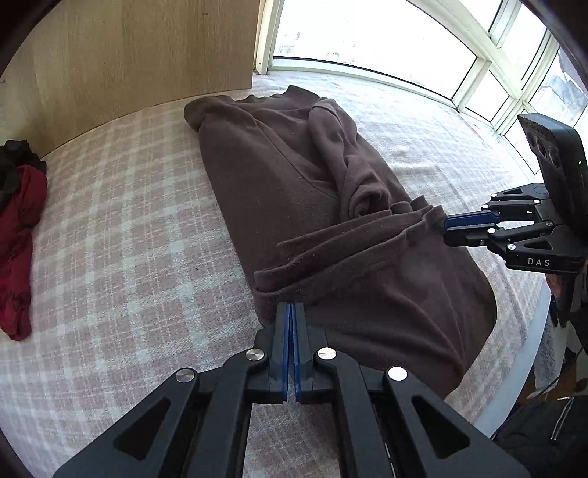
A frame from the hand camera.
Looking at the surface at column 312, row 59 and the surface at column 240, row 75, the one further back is the surface at column 312, row 59.
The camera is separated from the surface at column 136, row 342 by 12.8 cm.
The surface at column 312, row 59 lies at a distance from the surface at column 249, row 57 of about 25.0 cm.
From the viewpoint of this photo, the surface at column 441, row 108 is 56.5 cm away.
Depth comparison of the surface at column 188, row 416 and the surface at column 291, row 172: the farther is the surface at column 291, row 172.
